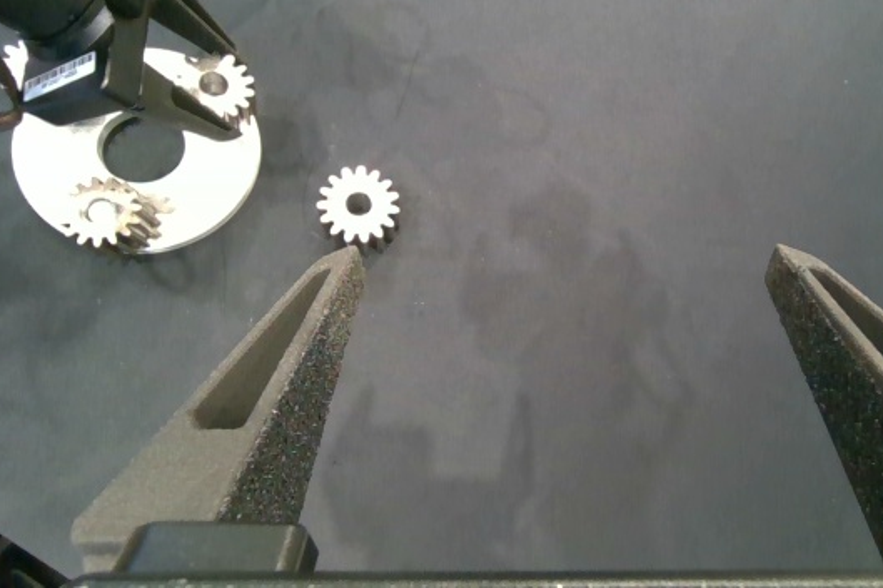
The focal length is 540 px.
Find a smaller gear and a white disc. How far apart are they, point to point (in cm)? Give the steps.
Smaller gear: pixel (219, 84), depth: about 34.0 cm
White disc: pixel (57, 152), depth: about 33.0 cm
Gap in the image plane: about 10.5 cm
Depth gap = 34.0 - 33.0 = 1.0 cm
Distance = sqrt(gap in the image plane^2 + depth gap^2) = sqrt(10.5^2 + 1.0^2) = 10.5 cm
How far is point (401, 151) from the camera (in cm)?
38.2
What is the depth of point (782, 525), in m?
0.38
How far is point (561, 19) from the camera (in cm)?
43.1
